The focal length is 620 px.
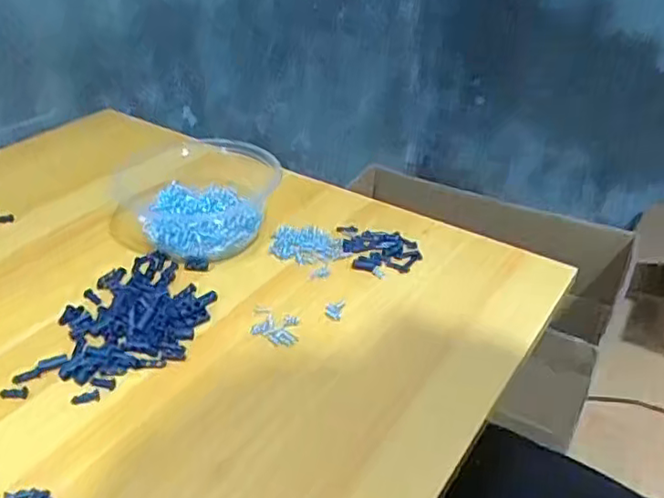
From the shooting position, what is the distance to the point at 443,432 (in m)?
0.374

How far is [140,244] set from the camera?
0.528m

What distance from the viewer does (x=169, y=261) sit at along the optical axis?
19.90 inches

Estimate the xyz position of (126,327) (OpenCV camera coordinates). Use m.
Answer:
(-0.145, 0.056, 0.436)

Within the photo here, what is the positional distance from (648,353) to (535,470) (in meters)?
0.793

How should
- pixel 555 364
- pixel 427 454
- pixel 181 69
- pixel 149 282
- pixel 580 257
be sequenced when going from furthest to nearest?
pixel 580 257 → pixel 181 69 → pixel 555 364 → pixel 149 282 → pixel 427 454

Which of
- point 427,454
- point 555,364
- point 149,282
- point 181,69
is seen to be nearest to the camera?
point 427,454

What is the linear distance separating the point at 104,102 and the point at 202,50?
0.532 ft

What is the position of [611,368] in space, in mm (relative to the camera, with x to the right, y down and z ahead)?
(511, 218, 1129)

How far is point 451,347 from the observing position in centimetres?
43.1

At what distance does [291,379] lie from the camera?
41.1 centimetres

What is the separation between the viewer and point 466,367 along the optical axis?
0.419m

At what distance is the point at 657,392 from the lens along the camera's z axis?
3.668 feet

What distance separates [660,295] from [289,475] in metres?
1.031

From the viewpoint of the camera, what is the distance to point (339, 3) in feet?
2.519

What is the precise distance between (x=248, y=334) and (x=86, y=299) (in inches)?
5.20

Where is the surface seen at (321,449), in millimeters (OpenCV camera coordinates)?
(-6, 120, 371)

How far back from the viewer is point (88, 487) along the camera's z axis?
1.123 ft

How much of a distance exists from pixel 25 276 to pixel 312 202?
273 mm

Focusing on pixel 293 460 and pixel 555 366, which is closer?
pixel 293 460

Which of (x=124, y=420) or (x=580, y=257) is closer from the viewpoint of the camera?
(x=124, y=420)

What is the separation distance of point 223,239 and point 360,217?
0.532 ft
